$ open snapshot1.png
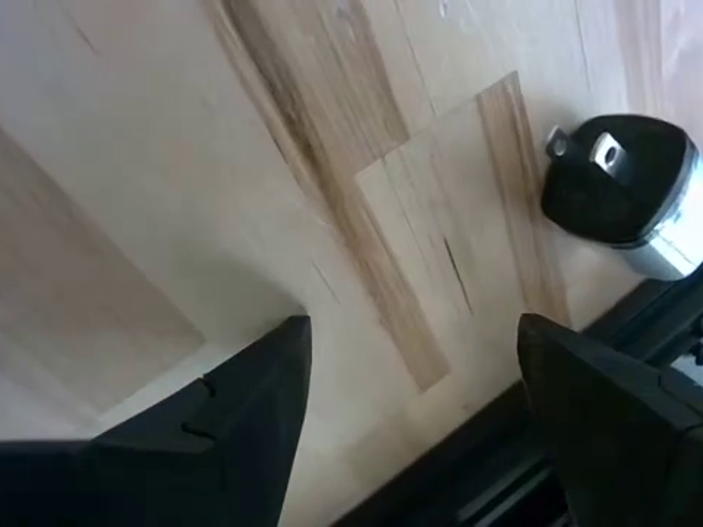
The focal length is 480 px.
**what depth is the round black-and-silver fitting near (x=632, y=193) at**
~9.7 centimetres

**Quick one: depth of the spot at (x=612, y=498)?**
~7.0 centimetres

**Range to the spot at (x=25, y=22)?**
~6.6 centimetres

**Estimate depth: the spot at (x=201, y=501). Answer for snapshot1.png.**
~5.5 centimetres

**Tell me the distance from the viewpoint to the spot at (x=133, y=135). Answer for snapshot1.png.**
~7.7 centimetres

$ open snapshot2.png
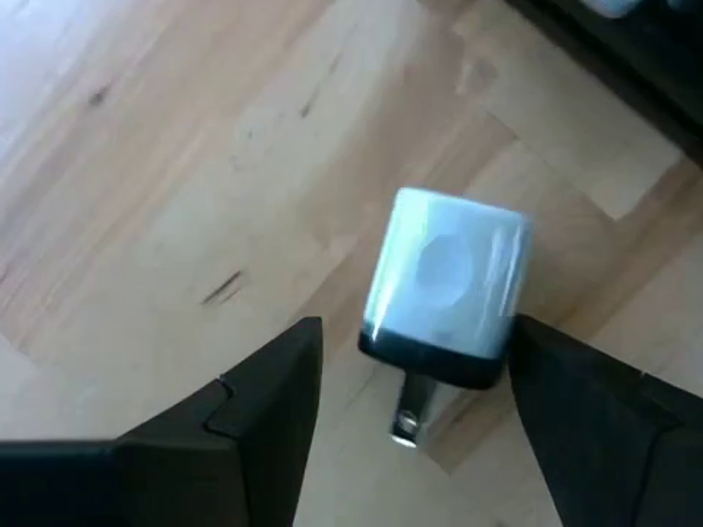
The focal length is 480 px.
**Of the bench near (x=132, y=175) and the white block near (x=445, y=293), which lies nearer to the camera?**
the white block

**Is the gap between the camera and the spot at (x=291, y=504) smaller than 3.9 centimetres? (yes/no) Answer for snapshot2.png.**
no

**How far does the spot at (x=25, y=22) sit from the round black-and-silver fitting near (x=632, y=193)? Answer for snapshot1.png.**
~10.9 centimetres

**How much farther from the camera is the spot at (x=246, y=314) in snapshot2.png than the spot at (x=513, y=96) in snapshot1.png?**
2.2 centimetres

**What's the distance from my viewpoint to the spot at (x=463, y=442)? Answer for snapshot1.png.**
~14.7 centimetres

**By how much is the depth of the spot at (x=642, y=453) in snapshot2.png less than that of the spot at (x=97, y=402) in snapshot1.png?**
3.6 centimetres

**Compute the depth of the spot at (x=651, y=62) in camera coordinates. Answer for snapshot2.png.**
~9.1 centimetres

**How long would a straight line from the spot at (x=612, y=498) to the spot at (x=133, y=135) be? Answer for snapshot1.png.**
~9.3 centimetres

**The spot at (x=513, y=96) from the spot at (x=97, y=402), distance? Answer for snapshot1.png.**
~10.7 centimetres

